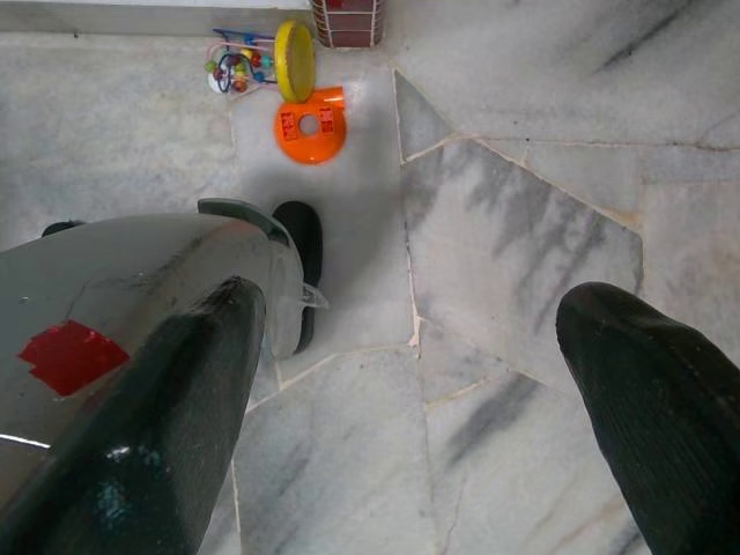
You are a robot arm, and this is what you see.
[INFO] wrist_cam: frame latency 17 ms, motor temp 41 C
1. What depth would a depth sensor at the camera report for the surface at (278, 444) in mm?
approximately 671 mm
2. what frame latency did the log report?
The log reported a frame latency of 17 ms.
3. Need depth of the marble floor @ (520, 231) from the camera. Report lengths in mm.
approximately 641 mm
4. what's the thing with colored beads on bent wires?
It looks like a bead maze toy with a yellow round base.
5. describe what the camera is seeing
A marble floor seen from above with a bead toy and a round orange object near the wall, a grey rounded object with a red patch at left, and two dark gripper fingers reaching in from the bottom.
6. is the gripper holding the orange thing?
No, it's on the floor.
